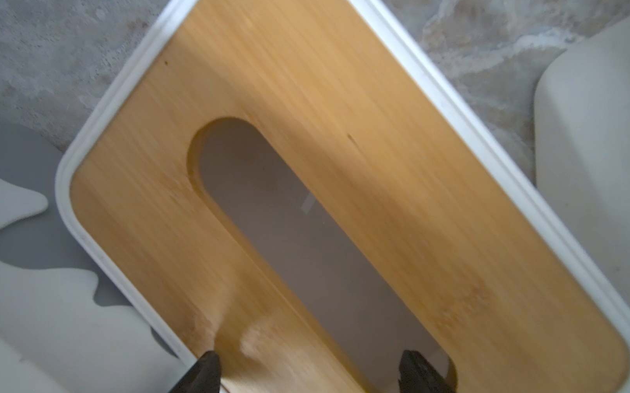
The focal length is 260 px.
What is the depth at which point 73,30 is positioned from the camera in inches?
6.11

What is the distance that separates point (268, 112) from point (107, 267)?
0.081m

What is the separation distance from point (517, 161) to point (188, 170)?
150 mm

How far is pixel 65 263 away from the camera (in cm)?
9.7

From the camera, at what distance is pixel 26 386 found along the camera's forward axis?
0.064m

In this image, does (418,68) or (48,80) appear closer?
(418,68)

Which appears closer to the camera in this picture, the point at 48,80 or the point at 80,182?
the point at 80,182

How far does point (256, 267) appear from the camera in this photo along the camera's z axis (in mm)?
91

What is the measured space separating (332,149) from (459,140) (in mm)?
38

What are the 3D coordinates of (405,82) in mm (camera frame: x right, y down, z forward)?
(27, -32, 81)

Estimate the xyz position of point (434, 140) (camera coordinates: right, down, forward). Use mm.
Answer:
(36, -16, 81)

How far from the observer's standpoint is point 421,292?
0.085 metres

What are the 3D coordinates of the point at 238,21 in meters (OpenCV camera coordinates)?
(-0.024, -0.051, 0.084)

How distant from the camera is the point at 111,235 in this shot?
0.095 m

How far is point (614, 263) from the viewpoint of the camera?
0.089m

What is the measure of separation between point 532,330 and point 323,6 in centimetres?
11.4

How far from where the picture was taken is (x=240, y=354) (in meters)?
0.094

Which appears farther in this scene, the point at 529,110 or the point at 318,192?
the point at 529,110

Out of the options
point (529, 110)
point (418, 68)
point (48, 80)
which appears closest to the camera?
point (418, 68)

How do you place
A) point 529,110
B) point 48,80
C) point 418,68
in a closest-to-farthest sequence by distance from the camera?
point 418,68
point 529,110
point 48,80

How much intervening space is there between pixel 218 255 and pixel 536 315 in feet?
0.347

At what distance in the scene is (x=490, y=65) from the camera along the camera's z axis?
0.432 ft

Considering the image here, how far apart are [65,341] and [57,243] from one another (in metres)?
0.041
